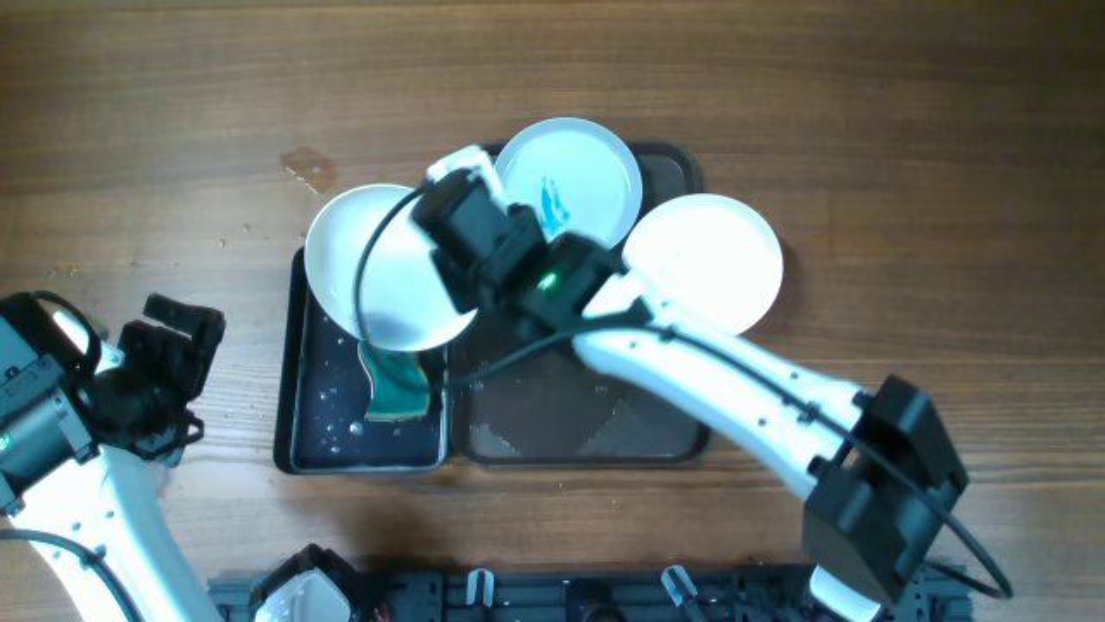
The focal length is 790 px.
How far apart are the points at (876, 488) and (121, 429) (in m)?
0.47
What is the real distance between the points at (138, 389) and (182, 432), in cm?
12.7
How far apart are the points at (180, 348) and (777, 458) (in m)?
0.47
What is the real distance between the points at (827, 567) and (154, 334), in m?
0.53
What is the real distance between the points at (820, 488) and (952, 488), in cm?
10.8
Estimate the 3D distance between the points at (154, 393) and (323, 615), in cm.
22.1
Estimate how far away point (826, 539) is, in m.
0.44
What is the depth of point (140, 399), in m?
0.58
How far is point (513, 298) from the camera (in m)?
0.54
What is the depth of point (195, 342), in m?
0.64
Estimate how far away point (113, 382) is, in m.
0.57
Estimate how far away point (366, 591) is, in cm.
73.5
